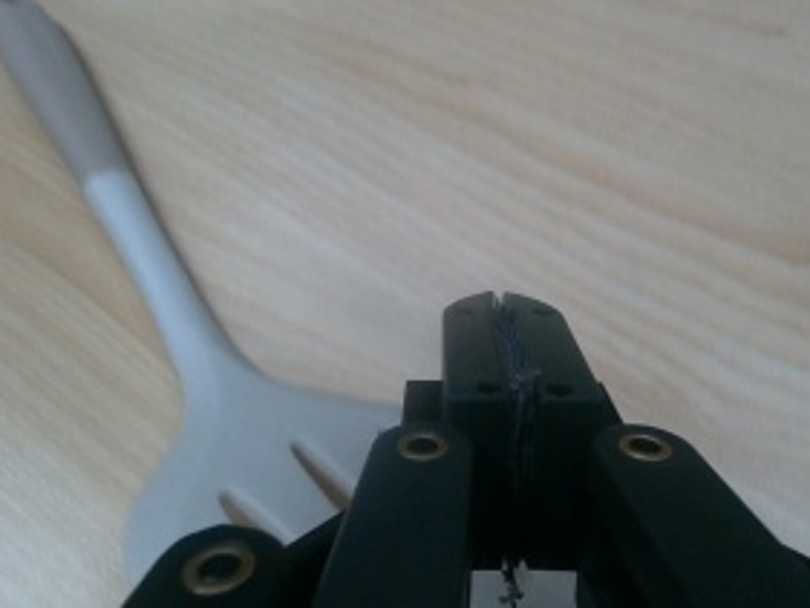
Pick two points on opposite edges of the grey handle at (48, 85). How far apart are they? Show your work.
Actual span ≈ 2.4 cm
Edge pixels: (26, 100), (82, 64)
Apparent span = √((82 − 26)² + (100 − 64)²) = 67 px
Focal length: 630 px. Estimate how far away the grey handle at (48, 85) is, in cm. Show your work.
Distance = focal length × actual span / apparent span = 630 × 2.4 / 67 = 22.6 cm
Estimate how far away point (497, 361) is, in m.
0.09
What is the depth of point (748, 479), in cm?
15.3
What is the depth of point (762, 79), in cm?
22.9
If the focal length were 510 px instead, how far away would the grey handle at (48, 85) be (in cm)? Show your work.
Distance = focal length × actual span / apparent span = 510 × 2.4 / 67 = 18.3 cm
